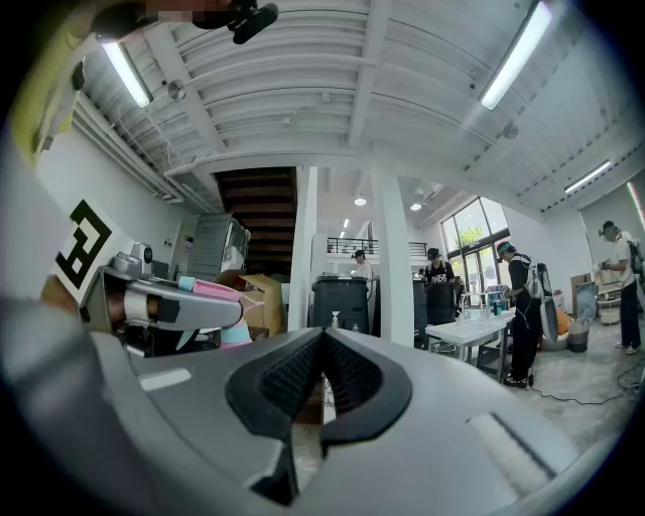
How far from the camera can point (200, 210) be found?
91.18 inches

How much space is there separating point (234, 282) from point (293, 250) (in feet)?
2.244

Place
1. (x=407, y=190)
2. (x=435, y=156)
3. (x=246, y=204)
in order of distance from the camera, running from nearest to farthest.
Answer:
(x=435, y=156)
(x=246, y=204)
(x=407, y=190)

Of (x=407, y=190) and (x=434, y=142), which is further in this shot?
(x=407, y=190)

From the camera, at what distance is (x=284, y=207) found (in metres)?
2.287

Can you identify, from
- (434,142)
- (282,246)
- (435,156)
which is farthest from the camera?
(282,246)

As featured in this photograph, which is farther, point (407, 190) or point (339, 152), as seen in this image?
point (407, 190)

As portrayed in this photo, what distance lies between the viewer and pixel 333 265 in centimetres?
593.9

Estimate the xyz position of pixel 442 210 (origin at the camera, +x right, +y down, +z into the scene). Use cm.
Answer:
(474.9, -184.1, 507.4)

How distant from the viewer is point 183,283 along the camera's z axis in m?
0.112

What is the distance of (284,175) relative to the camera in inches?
75.19

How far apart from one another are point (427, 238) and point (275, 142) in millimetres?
7087

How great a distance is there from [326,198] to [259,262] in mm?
4335

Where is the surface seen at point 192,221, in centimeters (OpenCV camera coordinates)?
(-251.7, -66.7, 235.1)

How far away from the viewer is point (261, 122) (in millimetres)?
1302

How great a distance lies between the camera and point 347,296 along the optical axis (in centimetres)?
144.6

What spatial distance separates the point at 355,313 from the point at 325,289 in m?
0.380

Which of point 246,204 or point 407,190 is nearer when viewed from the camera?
point 246,204

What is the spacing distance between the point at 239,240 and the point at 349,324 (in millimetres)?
1613

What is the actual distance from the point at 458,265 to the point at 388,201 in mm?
5761

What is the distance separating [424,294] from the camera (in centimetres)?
153.9

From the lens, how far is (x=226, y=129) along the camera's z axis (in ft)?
4.268

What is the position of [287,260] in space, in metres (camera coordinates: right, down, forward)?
(-0.715, 0.089, 2.919)
